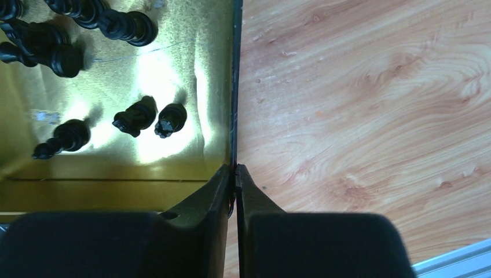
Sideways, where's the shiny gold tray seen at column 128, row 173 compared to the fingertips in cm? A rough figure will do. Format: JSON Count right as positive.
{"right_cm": -8}
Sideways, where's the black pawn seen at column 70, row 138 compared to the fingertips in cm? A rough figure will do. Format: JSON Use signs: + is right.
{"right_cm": -11}
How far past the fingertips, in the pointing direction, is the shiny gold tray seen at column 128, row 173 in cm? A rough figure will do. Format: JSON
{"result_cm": 2}
